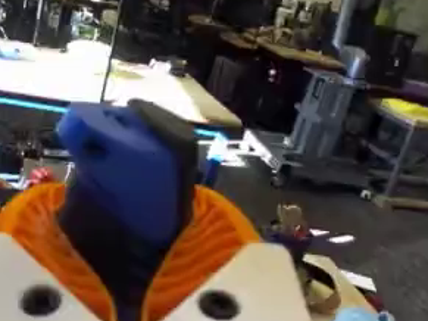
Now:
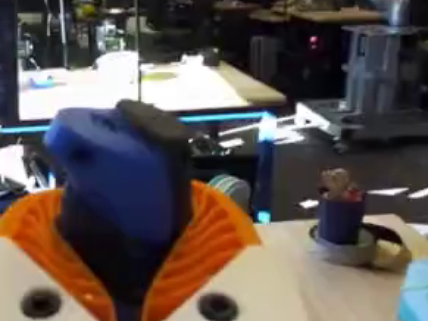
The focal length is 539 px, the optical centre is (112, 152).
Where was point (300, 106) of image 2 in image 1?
[248, 134]
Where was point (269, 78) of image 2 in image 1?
[226, 101]
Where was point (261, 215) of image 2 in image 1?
hidden
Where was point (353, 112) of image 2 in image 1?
[295, 150]
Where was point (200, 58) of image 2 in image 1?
[168, 66]
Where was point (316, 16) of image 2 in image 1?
[282, 52]
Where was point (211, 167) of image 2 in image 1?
hidden
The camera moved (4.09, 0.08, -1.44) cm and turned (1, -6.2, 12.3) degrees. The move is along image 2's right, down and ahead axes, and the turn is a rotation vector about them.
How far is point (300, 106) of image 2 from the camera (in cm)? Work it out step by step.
Same point in image 1: (248, 134)
Lens distortion: small
Without the rotation = (248, 134) rotated by (-1, 6.2, -12.3) degrees = (305, 107)
Shift in x = 305 - 300 = 5 px, too small to triangulate
Estimated depth ≈ 507.3 cm
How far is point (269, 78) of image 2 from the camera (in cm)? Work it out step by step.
Same point in image 1: (226, 101)
Lens distortion: small
Without the rotation = (226, 101) rotated by (-1, 6.2, -12.3) degrees = (275, 79)
Shift in x = 275 - 269 = 6 px, too small to triangulate
Estimated depth ≈ 620.1 cm
